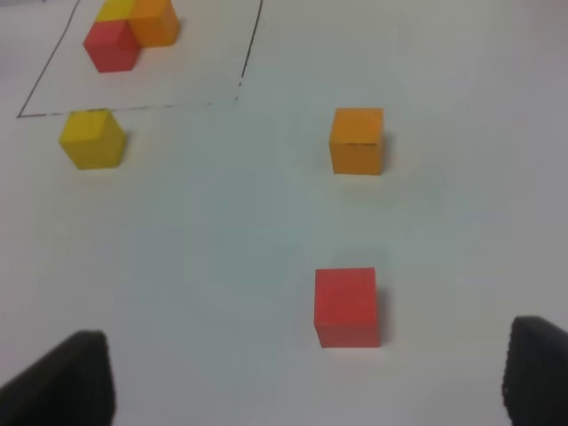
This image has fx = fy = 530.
Seen from the wrist camera, if a straight sideways move brings the gripper against the yellow block seen at (93, 139), which side of the yellow block seen at (93, 139), right or left, gets touched? right
Suppose the robot is aiming for the yellow block seen at (93, 139) but is positioned above the red block seen at (346, 312) by mistake. To fix this, should it move left or right? left
